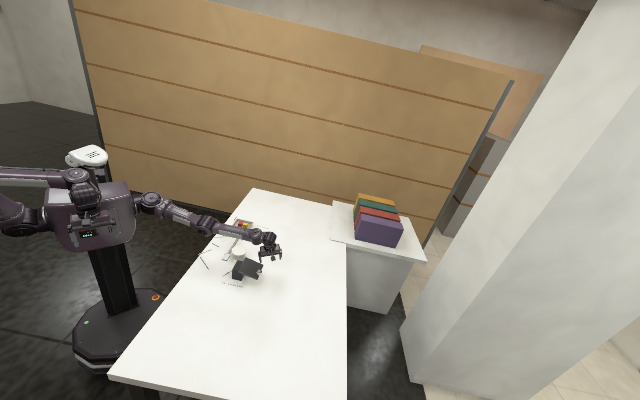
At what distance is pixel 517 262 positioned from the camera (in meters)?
1.28

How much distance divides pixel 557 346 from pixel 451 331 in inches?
26.47

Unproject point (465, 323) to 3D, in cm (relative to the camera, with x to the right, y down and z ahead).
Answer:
(92.0, 78.0, 153.6)

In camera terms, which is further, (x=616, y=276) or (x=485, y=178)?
(x=485, y=178)

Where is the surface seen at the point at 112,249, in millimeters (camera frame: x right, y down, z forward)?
(-1202, 287, 1408)

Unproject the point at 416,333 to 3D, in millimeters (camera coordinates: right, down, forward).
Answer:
(782, 1082, 1969)

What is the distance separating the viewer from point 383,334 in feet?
7.24

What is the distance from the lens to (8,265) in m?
2.03

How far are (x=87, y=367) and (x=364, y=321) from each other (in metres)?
2.00

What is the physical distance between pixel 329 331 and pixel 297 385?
301 mm

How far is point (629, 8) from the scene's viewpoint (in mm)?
965

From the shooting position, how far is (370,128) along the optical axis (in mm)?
2548

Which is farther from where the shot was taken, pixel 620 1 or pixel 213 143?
pixel 213 143

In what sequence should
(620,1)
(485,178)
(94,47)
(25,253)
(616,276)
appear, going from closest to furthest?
(620,1) → (616,276) → (25,253) → (94,47) → (485,178)

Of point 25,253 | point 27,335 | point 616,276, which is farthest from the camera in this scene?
point 25,253

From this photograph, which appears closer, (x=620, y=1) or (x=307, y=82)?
(x=620, y=1)

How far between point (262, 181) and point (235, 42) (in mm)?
1426

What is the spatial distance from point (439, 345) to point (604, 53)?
1772 mm

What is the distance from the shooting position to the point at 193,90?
252.9cm

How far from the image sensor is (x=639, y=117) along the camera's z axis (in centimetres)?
92.4

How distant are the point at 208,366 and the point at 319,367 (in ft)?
1.59

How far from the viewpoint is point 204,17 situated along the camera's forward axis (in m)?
2.22

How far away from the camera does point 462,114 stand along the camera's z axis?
240.6 centimetres
